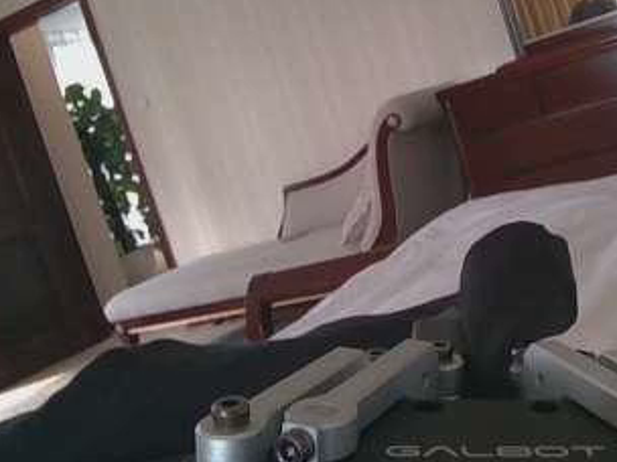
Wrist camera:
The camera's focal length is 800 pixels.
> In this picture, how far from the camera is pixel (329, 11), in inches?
150.0 in
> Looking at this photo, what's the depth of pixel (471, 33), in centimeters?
345.6 cm
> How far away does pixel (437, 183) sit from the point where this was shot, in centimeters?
327.9 cm
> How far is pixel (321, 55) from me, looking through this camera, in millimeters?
3905 mm
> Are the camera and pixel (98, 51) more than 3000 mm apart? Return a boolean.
true
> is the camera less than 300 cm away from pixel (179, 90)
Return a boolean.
false
